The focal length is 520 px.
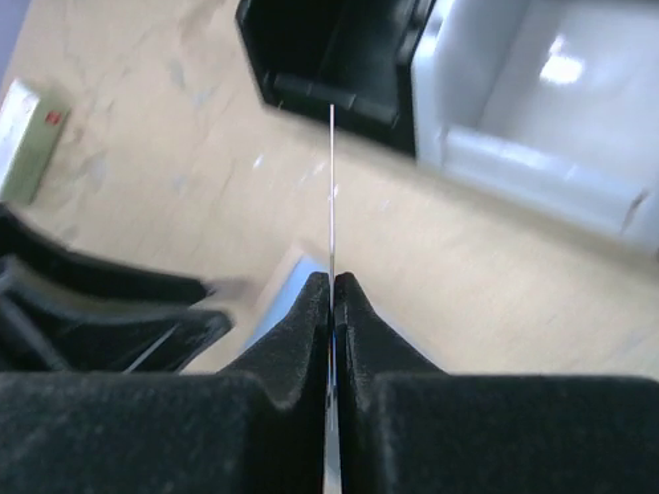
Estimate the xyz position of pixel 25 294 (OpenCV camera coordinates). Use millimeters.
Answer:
(-122, 19, 210)

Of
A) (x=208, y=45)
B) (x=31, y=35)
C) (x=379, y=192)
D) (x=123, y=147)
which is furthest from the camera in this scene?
(x=31, y=35)

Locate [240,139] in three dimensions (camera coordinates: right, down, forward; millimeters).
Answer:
(-66, -81, 389)

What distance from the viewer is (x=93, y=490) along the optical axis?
0.03m

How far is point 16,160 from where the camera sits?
501mm

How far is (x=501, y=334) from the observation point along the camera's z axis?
0.28 metres

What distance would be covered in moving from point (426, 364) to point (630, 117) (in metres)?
0.23

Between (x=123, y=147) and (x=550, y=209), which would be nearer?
(x=550, y=209)

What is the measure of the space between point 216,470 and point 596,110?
28.0 cm

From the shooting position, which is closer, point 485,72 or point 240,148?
point 485,72

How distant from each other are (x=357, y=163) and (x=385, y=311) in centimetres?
9.6

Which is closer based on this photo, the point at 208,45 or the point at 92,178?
the point at 208,45

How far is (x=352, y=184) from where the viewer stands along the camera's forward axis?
1.098ft

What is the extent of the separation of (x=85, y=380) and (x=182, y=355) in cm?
25.6

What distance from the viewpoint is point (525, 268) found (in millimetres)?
274

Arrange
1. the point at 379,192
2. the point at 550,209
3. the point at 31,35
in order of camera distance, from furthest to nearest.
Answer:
the point at 31,35 → the point at 379,192 → the point at 550,209

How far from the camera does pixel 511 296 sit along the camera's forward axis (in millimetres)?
277

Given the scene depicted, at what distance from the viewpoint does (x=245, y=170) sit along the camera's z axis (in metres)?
0.38

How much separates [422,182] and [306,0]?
0.441 feet

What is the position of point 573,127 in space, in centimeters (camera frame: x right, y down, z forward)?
(12.6, -6.2, 26.3)

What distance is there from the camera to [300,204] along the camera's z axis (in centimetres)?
35.5

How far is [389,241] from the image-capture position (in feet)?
1.04

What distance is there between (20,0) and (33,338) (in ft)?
1.80
